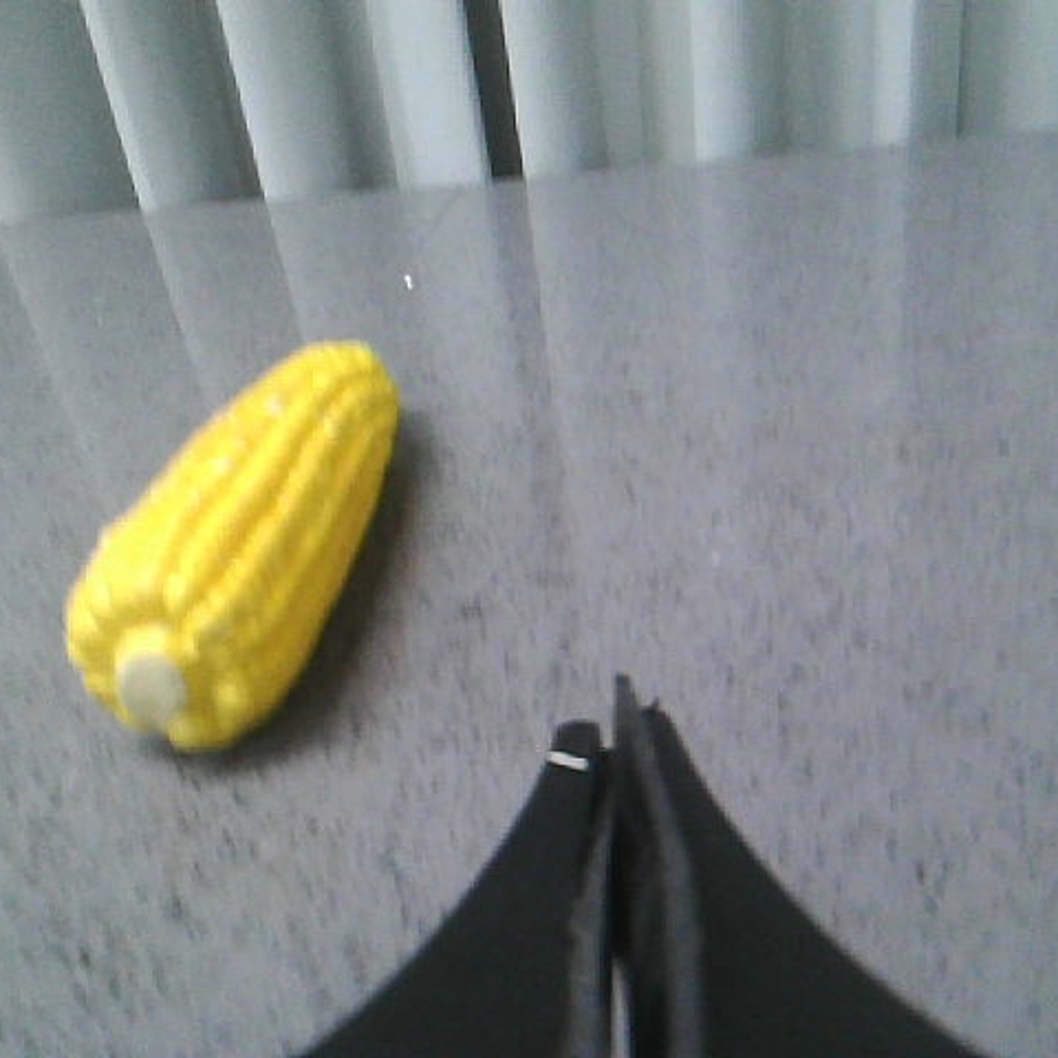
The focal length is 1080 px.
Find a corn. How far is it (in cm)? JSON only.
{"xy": [201, 596], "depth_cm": 22.1}
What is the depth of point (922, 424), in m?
0.35
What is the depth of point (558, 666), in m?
0.26
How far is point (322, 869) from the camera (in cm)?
21.0
